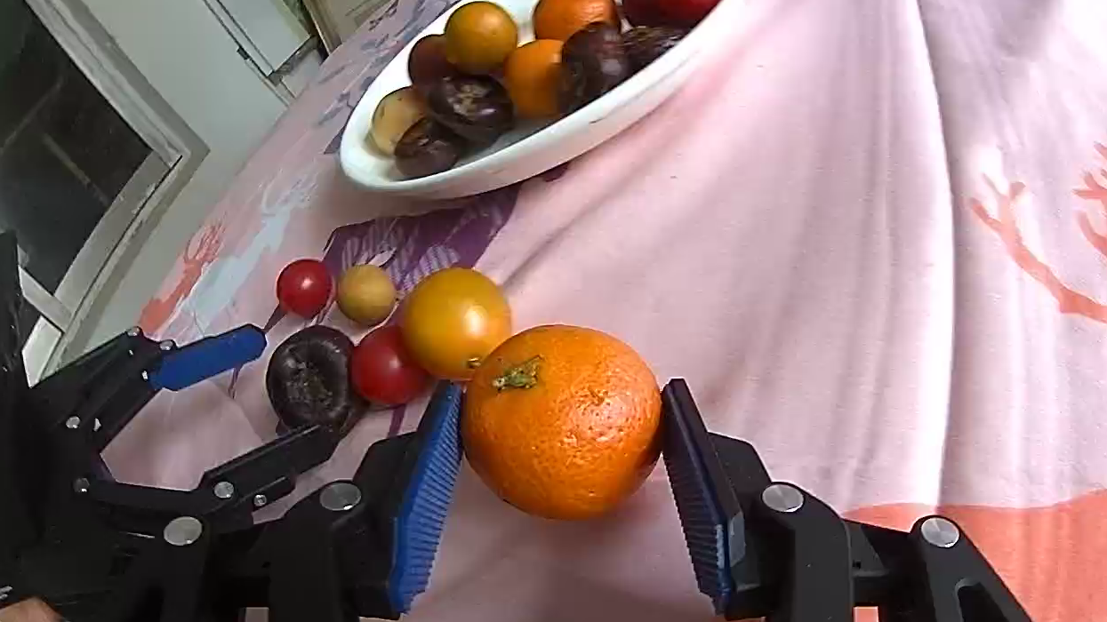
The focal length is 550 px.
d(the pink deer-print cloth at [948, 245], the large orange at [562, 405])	11.2 cm
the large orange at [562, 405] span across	4.0 cm
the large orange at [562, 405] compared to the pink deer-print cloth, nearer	The large orange
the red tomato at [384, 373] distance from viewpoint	18.0 cm
